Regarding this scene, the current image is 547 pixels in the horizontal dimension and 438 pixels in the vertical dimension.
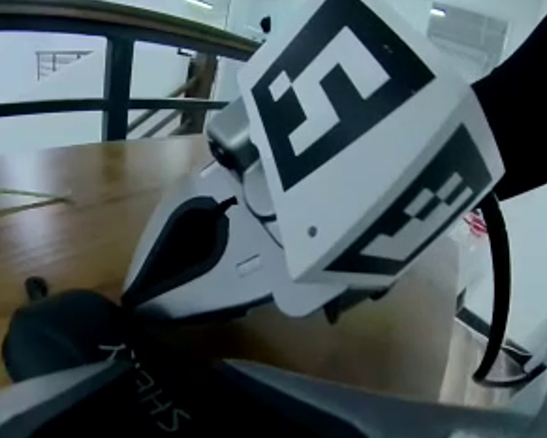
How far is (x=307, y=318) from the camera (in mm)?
238

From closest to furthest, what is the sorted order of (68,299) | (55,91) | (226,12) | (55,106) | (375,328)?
(68,299) < (375,328) < (55,106) < (55,91) < (226,12)

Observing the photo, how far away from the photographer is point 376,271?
10.7 centimetres

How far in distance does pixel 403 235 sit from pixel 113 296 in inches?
7.39

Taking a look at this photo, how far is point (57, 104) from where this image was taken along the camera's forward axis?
0.473m

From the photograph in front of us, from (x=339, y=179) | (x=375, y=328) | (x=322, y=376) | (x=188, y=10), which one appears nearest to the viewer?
(x=339, y=179)

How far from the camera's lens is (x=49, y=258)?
185mm

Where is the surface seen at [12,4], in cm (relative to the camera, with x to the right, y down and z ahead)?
(-42.3, -40.7, 29.0)

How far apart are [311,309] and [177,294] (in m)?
0.073

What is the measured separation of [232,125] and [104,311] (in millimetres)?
102

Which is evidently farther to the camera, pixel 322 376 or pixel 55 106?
pixel 55 106

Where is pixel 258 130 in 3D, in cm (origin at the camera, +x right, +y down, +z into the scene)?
(-0.5, -3.3, 10.5)

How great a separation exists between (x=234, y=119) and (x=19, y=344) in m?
0.138

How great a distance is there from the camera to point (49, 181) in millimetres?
285

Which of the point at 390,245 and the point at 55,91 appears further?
the point at 55,91

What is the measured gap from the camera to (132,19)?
516mm

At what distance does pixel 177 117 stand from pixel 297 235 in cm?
279.3

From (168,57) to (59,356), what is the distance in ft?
9.117

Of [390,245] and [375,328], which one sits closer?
[390,245]

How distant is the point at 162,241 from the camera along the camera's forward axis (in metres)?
0.157

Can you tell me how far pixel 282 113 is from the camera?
97mm

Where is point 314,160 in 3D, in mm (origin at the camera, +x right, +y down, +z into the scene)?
(12, -17, 85)

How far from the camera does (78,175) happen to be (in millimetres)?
322
